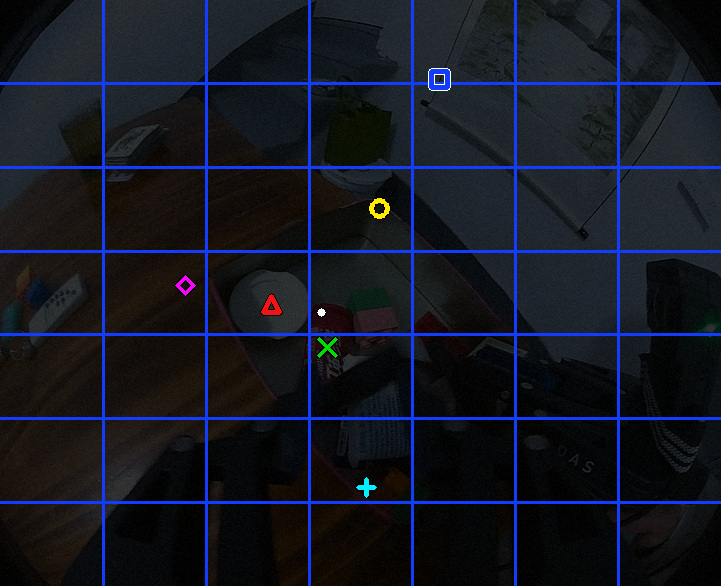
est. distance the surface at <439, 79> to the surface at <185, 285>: 110 centimeters
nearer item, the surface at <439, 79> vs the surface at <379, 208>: The surface at <379, 208>
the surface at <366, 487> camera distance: 18 centimeters
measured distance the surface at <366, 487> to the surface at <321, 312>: 14 centimeters
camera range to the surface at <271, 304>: 22 centimeters
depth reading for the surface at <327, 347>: 20 centimeters
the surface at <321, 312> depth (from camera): 22 centimeters
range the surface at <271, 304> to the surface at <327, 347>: 6 centimeters
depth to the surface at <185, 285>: 23 centimeters
